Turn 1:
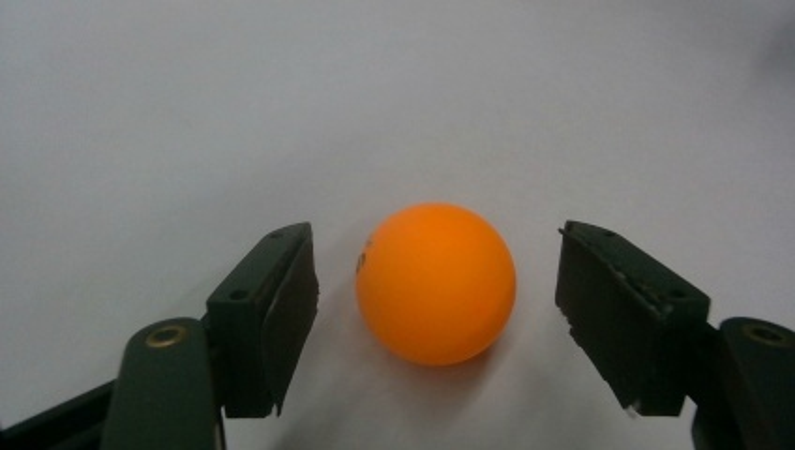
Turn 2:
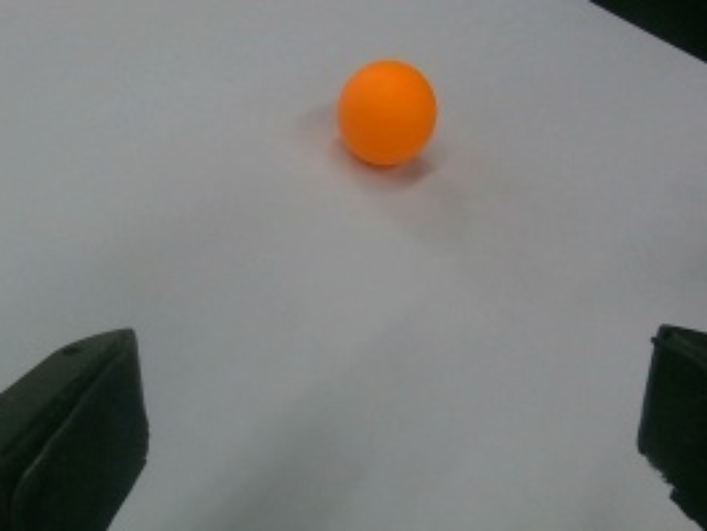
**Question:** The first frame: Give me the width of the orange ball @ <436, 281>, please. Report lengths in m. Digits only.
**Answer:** 0.04

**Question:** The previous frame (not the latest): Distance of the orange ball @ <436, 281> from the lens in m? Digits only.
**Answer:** 0.09

